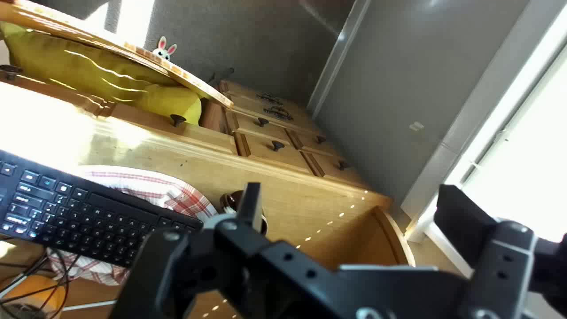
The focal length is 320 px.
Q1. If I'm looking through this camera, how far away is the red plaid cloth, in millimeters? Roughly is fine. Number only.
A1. 567

